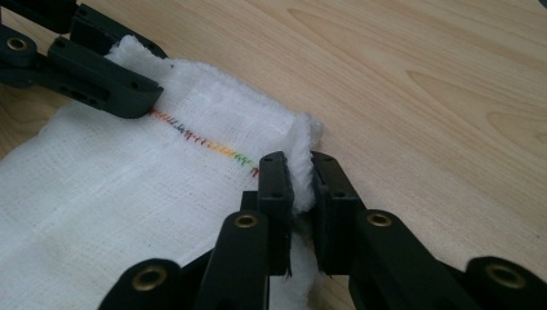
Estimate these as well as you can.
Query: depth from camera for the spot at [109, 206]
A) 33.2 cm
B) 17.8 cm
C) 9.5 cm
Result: C) 9.5 cm
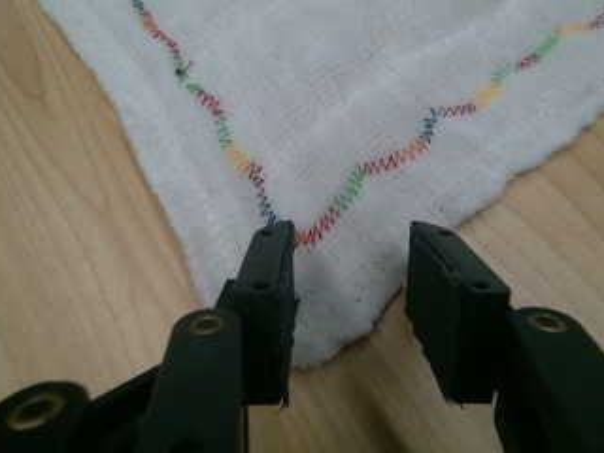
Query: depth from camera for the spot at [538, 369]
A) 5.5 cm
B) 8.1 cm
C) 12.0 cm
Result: A) 5.5 cm
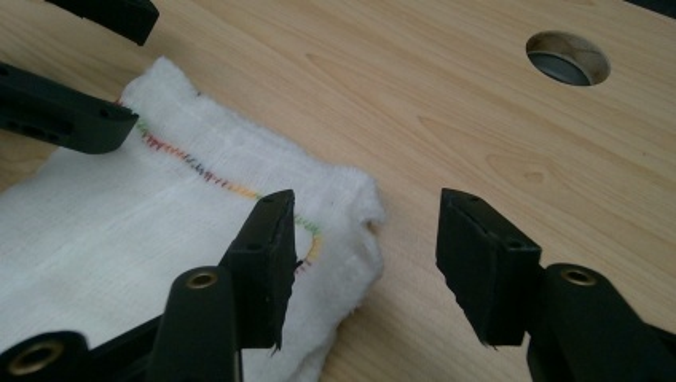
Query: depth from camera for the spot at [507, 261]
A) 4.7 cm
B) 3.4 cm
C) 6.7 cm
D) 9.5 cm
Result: C) 6.7 cm
